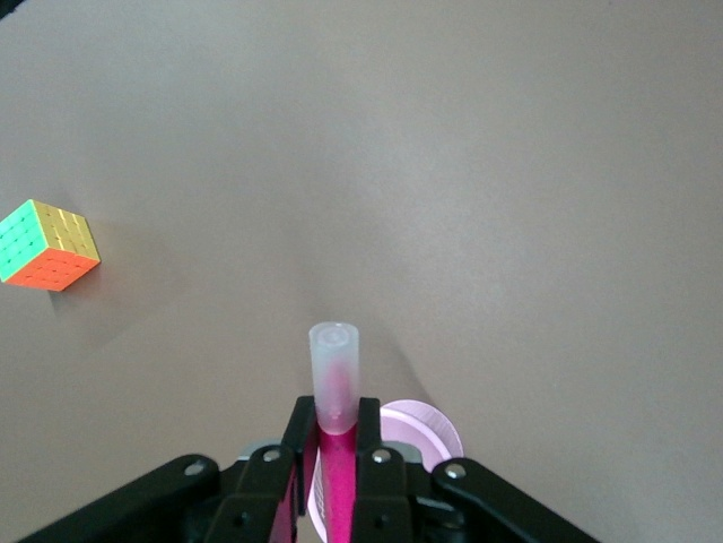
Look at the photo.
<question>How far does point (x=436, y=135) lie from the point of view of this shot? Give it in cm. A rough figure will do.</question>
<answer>Around 37 centimetres.</answer>
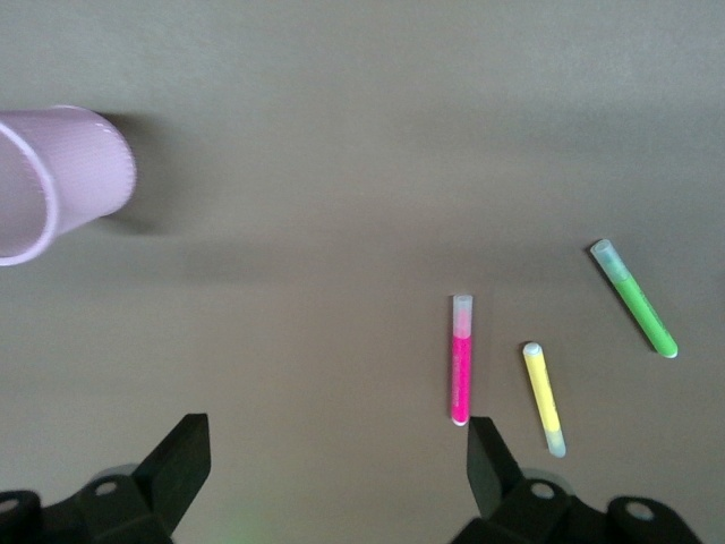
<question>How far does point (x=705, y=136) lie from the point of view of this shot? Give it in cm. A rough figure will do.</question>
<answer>Around 32 centimetres.</answer>
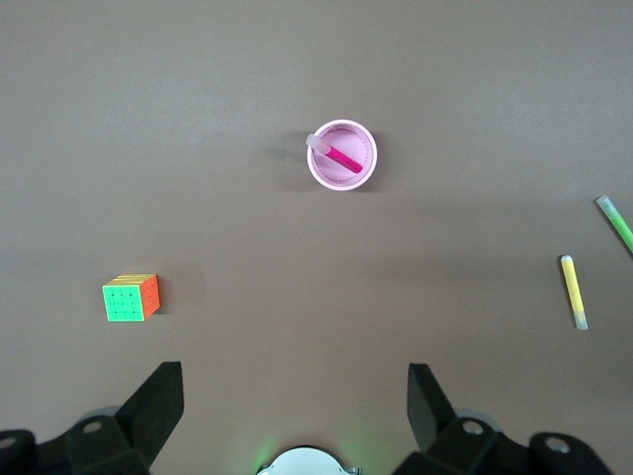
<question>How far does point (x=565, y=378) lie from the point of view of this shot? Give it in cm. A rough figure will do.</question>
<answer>Around 66 centimetres.</answer>
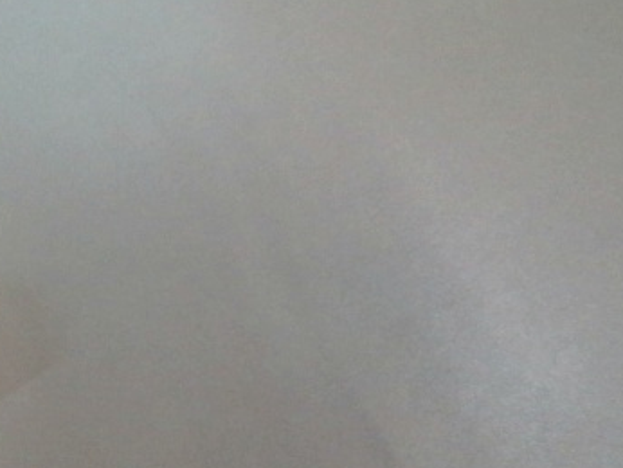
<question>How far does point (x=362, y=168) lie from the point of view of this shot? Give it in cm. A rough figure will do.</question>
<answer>Around 38 centimetres.</answer>
